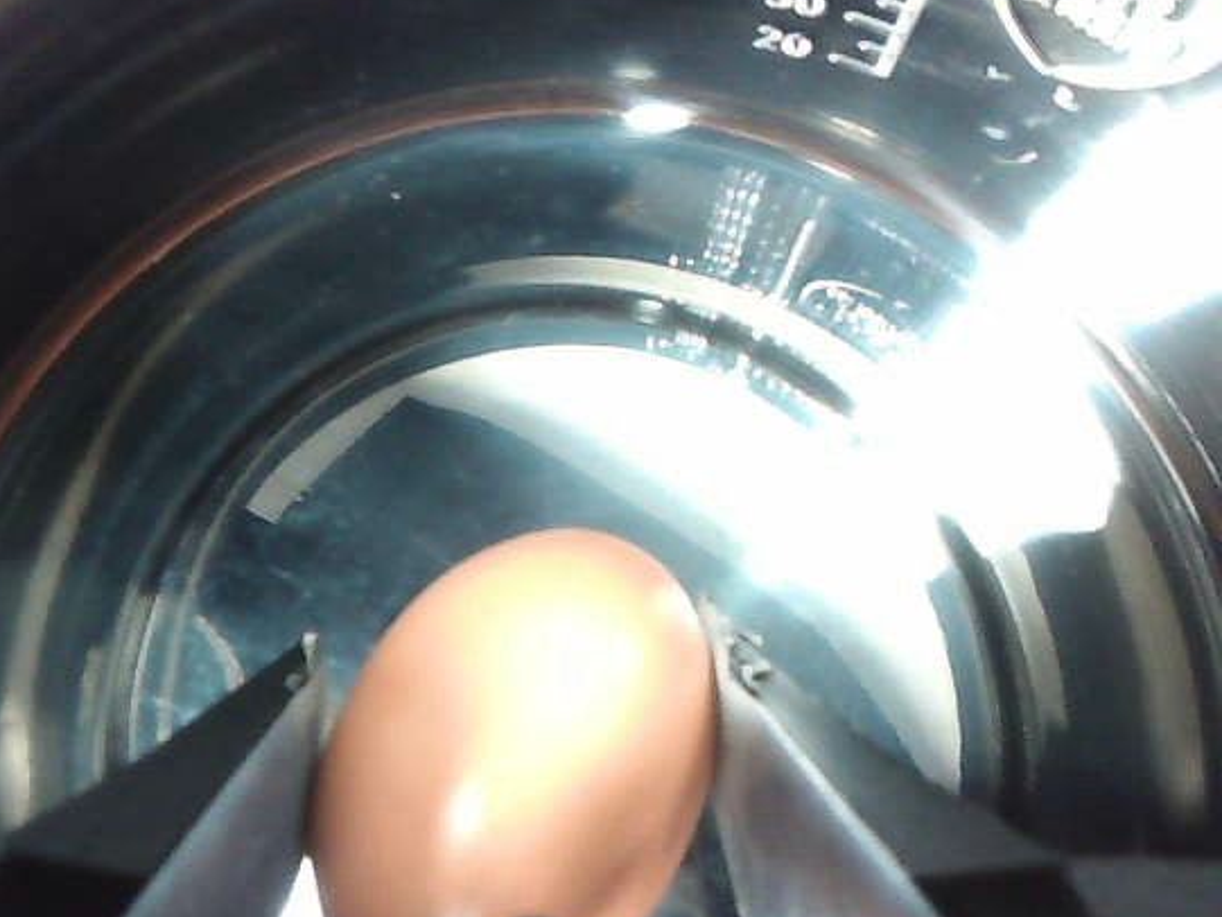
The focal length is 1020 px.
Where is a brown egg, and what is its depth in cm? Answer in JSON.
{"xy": [518, 764], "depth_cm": 10.2}
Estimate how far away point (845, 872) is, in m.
0.095
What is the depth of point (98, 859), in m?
0.080
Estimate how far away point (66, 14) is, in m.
0.111
